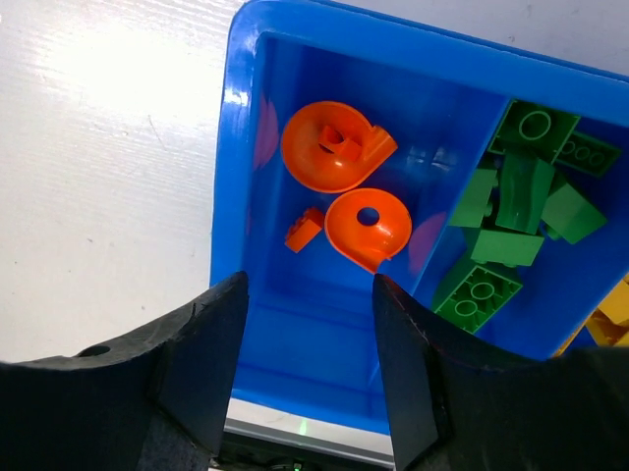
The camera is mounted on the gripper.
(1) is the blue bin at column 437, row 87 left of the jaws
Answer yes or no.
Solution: No
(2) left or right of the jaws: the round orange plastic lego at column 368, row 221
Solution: Right.
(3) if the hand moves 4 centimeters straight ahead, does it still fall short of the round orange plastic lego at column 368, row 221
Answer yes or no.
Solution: Yes
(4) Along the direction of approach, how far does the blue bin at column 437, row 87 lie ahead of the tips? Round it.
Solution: About 9 centimeters along the axis.
